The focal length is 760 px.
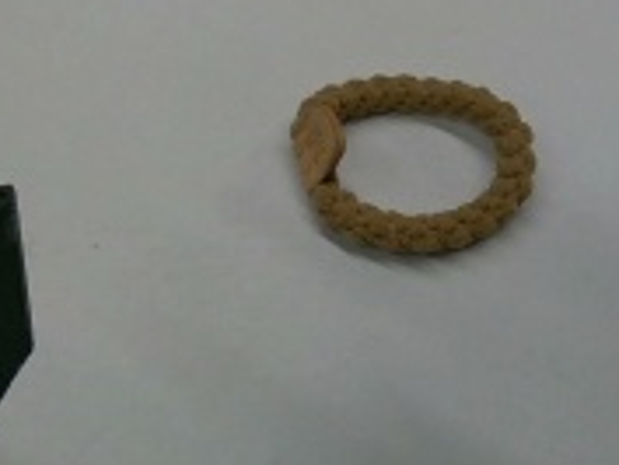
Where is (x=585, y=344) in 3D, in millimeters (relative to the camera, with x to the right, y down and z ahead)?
(56, 22, 157)

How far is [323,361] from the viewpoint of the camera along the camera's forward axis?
0.152m

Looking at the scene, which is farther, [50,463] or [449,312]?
[449,312]

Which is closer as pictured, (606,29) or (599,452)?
(599,452)

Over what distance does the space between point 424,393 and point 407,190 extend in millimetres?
50

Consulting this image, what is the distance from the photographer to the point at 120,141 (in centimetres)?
18.3

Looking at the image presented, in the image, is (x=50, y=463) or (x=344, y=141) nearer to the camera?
(x=50, y=463)

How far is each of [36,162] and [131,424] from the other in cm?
7.0

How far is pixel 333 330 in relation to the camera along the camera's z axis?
0.513 ft

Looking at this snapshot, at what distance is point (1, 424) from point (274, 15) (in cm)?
12.9

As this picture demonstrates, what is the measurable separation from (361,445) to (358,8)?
12.8cm

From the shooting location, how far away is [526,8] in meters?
0.220

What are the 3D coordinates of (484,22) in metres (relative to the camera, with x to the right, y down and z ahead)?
(0.050, -0.061, 0.215)

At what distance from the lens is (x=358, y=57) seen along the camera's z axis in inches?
8.04

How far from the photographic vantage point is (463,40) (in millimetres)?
211

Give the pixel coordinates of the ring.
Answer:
(410, 166)

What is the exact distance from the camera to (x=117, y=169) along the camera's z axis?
0.178 meters

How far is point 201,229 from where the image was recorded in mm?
169
